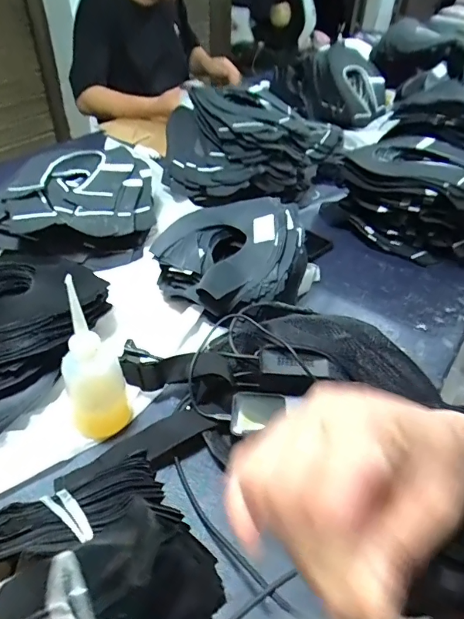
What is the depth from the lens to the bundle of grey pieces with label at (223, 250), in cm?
66.9
